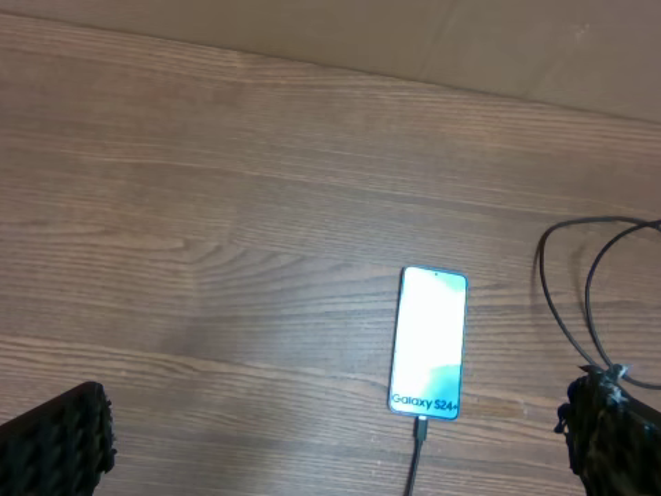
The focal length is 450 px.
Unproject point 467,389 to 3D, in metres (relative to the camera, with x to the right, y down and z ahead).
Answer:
(0.149, 0.153, 0.485)

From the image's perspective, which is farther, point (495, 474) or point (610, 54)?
point (610, 54)

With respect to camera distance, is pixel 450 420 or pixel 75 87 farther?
pixel 75 87

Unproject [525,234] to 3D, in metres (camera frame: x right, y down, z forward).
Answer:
(0.236, -0.016, 0.544)

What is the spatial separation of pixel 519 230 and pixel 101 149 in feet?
1.647

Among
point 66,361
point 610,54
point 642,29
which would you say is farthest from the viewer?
point 610,54

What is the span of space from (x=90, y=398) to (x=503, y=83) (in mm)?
610

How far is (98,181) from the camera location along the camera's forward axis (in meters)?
0.497

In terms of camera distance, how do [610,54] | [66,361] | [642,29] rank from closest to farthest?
[66,361] → [642,29] → [610,54]

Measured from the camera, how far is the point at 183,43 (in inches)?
21.97

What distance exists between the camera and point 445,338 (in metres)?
0.489

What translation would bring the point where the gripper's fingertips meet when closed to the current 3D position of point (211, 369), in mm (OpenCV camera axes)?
(-121, 91, 363)

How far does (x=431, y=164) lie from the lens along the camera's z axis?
0.554 meters

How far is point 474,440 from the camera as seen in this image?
0.472m

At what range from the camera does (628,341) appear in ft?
1.716

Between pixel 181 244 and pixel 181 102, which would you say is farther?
pixel 181 102

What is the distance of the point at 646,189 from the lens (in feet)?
1.912

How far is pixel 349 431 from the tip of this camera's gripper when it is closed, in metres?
0.396

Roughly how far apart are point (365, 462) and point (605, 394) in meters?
0.413

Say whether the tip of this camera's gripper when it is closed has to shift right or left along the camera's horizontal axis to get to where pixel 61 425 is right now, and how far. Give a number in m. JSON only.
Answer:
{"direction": "left", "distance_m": 0.043}

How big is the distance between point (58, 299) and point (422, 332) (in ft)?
1.261

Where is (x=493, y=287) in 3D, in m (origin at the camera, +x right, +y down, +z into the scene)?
(0.189, 0.046, 0.521)

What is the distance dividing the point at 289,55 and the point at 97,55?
23.5 centimetres

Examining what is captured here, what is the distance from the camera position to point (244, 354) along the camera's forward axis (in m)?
0.466

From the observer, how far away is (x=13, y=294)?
45.3 cm

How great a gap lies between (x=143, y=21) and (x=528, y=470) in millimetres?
672

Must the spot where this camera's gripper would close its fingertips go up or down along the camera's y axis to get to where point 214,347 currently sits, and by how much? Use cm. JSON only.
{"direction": "down", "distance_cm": 7.0}
